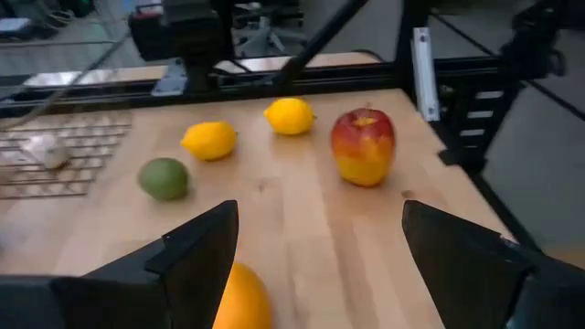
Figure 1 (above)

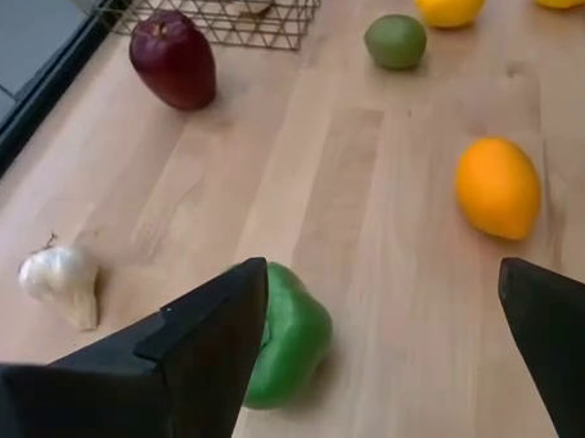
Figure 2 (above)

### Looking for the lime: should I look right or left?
right

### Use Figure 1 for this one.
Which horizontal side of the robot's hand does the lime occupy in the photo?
left

